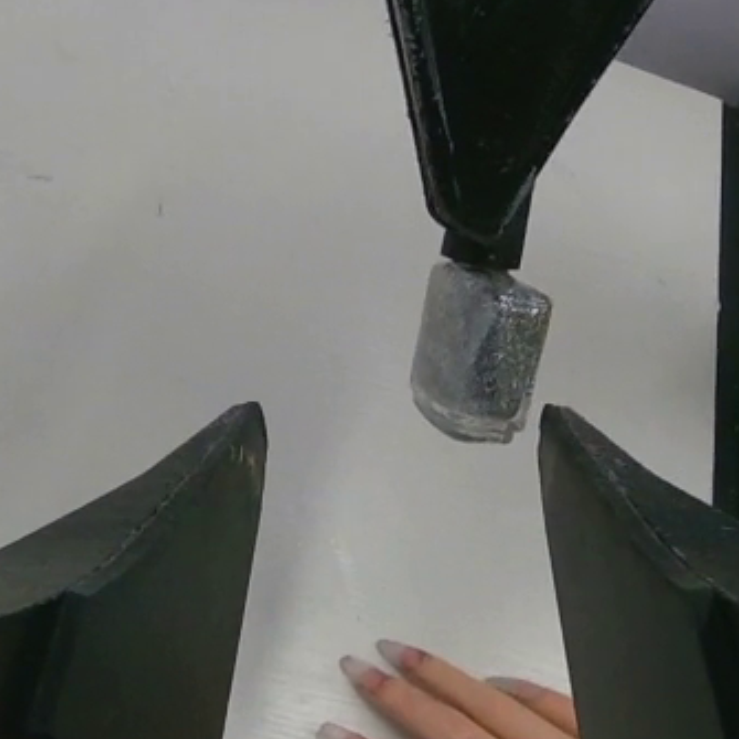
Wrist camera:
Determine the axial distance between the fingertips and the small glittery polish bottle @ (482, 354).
0.6 in.

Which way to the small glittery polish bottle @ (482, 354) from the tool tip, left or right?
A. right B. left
A.

